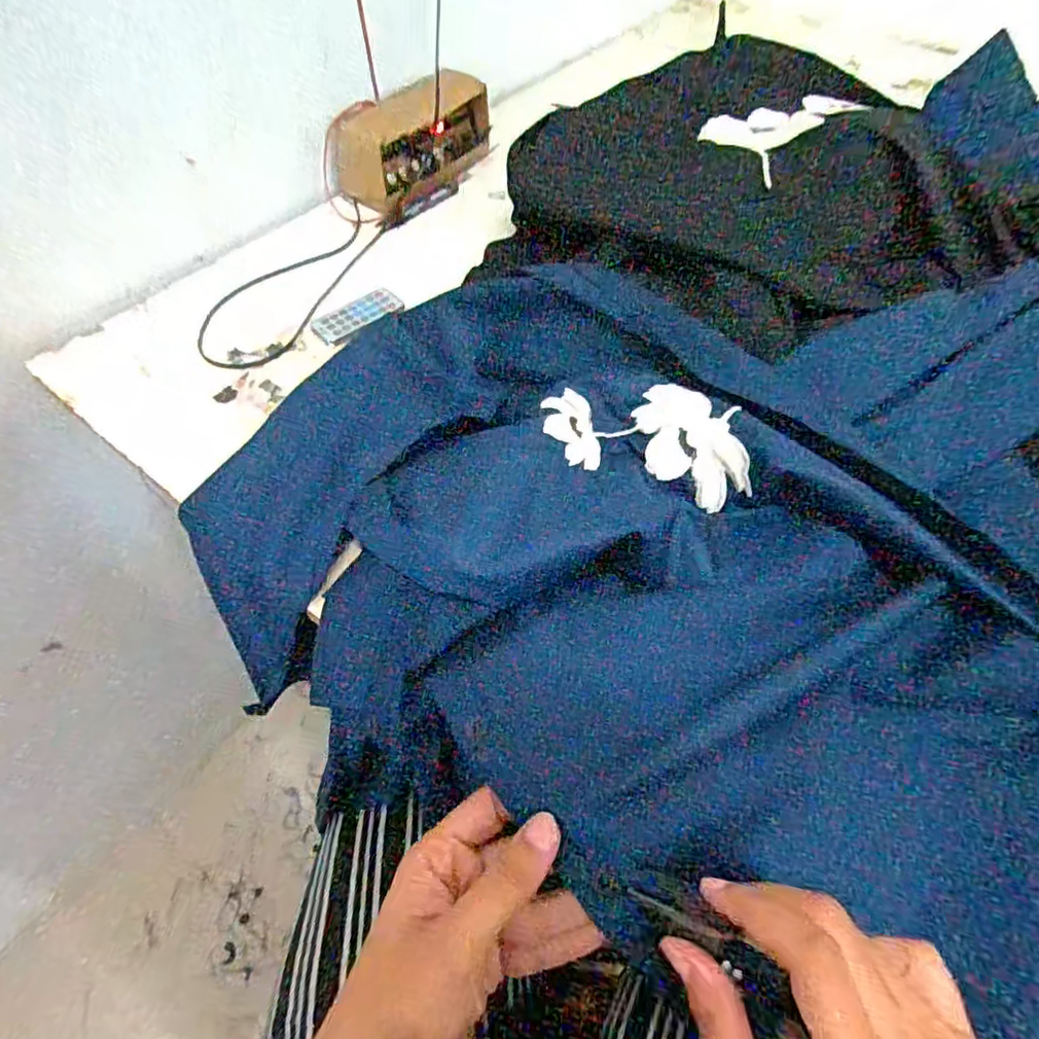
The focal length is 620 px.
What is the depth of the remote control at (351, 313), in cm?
57.6
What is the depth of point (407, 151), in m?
0.655
